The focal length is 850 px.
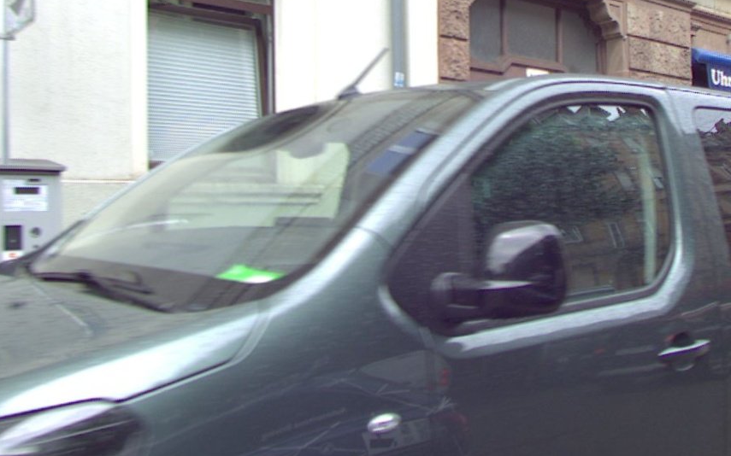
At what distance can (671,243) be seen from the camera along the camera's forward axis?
2521mm

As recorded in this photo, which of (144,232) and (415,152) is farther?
(144,232)

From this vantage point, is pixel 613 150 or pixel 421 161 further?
pixel 613 150

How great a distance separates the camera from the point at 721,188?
8.50ft

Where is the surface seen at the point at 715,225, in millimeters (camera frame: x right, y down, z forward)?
(1066, -7, 2568)

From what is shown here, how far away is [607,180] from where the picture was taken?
2.79m

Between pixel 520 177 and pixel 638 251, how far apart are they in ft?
2.45

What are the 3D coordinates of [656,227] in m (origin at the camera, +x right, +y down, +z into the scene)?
(0.89, 0.00, 2.59)

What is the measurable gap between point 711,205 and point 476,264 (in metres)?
0.91

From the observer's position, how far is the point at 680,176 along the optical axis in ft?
8.36

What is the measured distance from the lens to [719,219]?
261 cm

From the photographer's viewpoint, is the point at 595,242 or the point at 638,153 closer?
the point at 638,153

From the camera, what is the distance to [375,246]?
380cm

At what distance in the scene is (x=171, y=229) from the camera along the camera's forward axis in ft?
10.1

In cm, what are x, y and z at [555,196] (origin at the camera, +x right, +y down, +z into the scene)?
(48, -8, 213)

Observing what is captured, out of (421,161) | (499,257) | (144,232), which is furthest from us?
(144,232)

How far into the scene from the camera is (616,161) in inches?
106

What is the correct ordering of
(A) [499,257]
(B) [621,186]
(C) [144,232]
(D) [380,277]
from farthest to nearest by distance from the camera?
1. (D) [380,277]
2. (C) [144,232]
3. (A) [499,257]
4. (B) [621,186]

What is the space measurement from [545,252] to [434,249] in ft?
2.39

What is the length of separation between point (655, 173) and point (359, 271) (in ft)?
4.99

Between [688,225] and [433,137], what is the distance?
36.6 inches

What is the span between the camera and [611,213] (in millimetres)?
2836

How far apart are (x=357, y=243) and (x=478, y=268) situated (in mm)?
770
